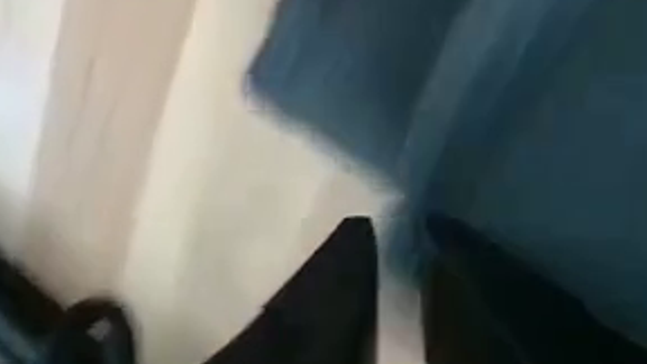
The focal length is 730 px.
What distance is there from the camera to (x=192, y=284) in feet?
0.702

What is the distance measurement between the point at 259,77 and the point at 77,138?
7.5 centimetres

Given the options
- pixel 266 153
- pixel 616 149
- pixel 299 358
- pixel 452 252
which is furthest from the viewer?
pixel 266 153

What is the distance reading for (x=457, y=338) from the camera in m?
0.082

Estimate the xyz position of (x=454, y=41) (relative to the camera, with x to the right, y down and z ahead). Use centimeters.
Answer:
(2.7, -2.9, 14.8)

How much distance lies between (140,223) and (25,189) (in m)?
0.051

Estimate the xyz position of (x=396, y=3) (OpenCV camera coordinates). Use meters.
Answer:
(0.015, -0.038, 0.153)

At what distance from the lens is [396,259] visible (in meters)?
0.173

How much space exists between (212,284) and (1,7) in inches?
4.32

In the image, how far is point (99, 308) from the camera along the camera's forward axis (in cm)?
22.8

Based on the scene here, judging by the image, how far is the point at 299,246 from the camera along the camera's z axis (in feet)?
0.625

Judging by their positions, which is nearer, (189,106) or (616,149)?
(616,149)

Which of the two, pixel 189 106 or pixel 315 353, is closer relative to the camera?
pixel 315 353

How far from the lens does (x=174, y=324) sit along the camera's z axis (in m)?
0.222

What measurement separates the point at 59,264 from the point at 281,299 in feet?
0.607

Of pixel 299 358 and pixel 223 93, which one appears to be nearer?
pixel 299 358

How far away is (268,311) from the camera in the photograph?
75 millimetres

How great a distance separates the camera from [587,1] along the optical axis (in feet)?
0.440

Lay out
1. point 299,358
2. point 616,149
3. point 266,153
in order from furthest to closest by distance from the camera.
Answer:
1. point 266,153
2. point 616,149
3. point 299,358

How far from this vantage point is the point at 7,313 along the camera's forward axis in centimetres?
24.2

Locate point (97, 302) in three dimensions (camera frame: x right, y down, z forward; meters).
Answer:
(-0.072, 0.038, 0.233)

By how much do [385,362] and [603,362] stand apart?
4.99 inches
